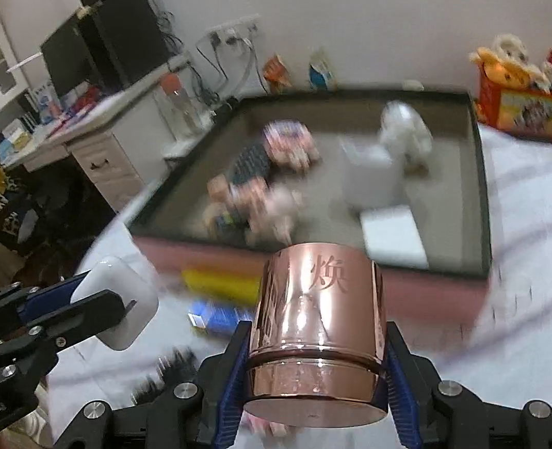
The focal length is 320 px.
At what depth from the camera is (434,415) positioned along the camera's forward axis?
0.063 metres

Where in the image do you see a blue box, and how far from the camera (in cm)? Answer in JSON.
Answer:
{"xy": [214, 318], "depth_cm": 22.1}

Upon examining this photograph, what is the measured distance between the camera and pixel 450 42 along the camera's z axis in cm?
84.4

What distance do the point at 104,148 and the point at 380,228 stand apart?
1068 millimetres

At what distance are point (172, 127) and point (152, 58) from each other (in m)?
0.308

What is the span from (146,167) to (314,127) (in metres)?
0.897

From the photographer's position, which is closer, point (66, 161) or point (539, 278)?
point (539, 278)

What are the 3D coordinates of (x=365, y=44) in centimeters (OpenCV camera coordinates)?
(29.7, -65.2, 97.8)

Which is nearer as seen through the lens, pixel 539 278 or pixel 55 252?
pixel 539 278

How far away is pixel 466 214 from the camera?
224 mm

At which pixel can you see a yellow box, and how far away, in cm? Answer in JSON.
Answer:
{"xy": [217, 284], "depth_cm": 23.5}

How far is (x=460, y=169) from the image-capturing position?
26.5 centimetres

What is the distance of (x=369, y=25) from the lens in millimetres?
918

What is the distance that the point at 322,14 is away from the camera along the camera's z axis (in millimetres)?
945

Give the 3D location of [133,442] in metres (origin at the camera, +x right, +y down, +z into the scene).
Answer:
(-0.040, 0.056, 0.064)

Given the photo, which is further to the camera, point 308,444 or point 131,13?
point 131,13

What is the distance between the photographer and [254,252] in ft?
0.669

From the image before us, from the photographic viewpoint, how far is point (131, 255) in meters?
0.321

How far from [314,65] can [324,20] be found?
202mm

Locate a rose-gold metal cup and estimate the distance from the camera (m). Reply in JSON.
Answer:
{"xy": [318, 325], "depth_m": 0.086}
